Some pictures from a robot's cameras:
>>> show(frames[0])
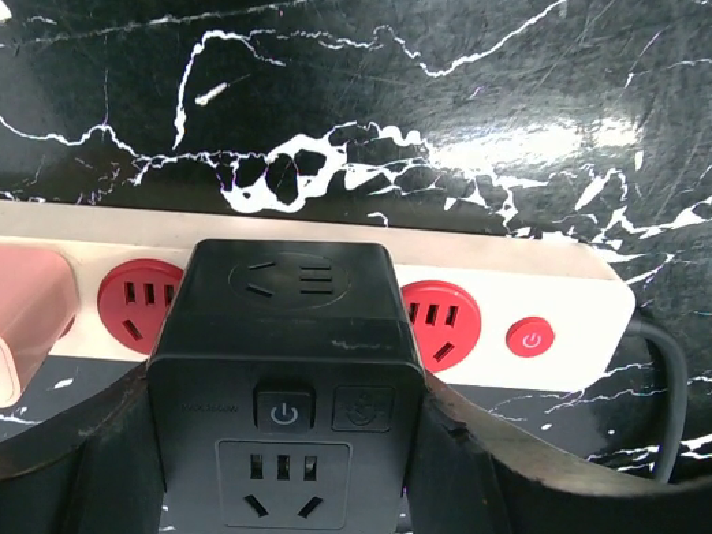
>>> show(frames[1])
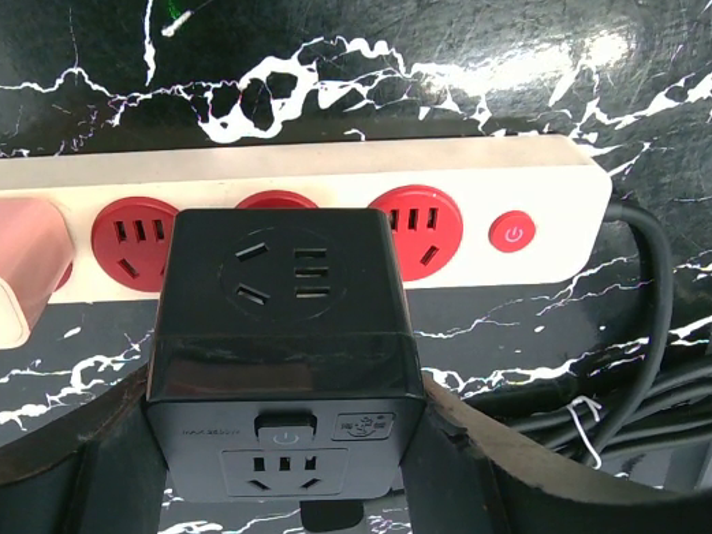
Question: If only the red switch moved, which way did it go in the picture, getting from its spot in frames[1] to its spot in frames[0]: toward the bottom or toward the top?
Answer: toward the bottom

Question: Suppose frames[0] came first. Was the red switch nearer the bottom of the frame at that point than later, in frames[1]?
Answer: yes

